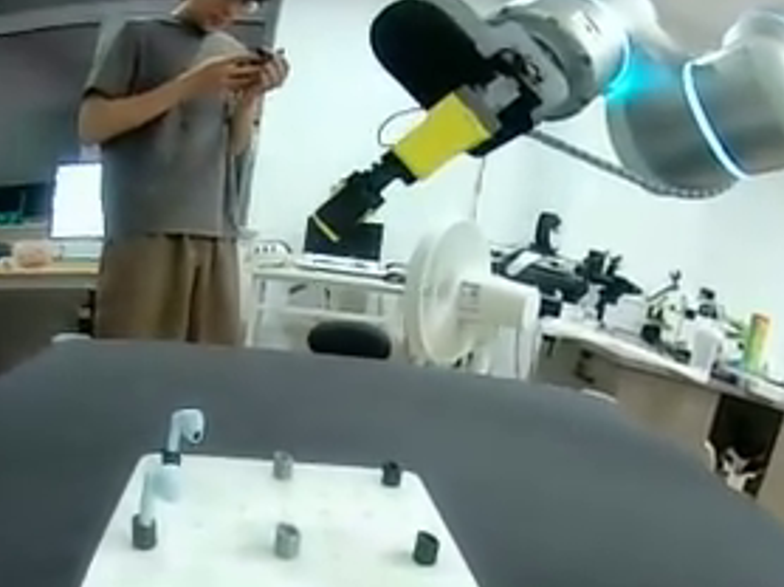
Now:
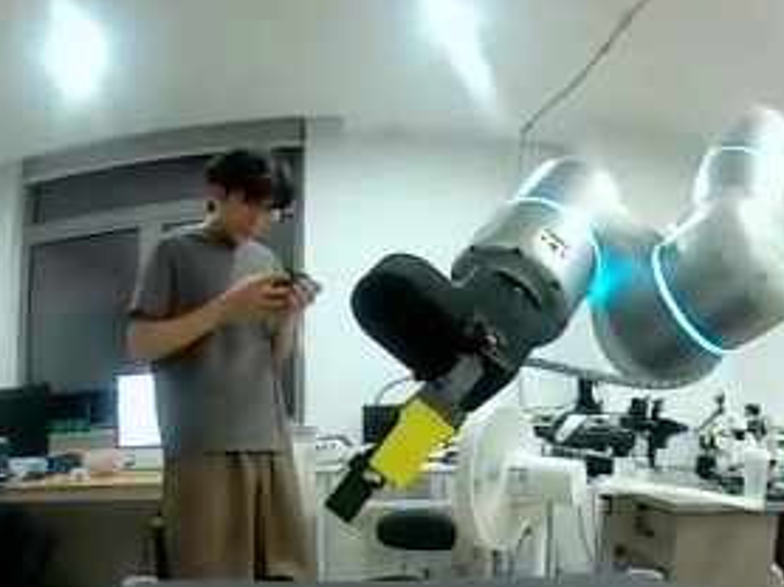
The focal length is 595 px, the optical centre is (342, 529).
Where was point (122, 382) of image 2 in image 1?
[62, 173]
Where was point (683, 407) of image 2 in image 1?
[641, 271]
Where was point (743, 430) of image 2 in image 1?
[694, 311]
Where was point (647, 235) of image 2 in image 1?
[678, 54]
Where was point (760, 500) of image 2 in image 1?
[705, 375]
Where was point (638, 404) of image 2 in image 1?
[595, 257]
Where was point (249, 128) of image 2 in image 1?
out of view
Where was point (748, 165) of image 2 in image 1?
out of view
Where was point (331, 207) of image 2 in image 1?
[307, 19]
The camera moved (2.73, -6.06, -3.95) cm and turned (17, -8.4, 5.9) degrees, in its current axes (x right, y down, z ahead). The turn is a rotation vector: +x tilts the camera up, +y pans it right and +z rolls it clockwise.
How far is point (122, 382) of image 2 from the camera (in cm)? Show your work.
In image 1: (62, 173)
Lens distortion: too large to triangulate
Depth ≈ 240.5 cm
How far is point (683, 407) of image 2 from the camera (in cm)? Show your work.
In image 1: (641, 271)
Lens distortion: too large to triangulate
Depth ≈ 264.1 cm
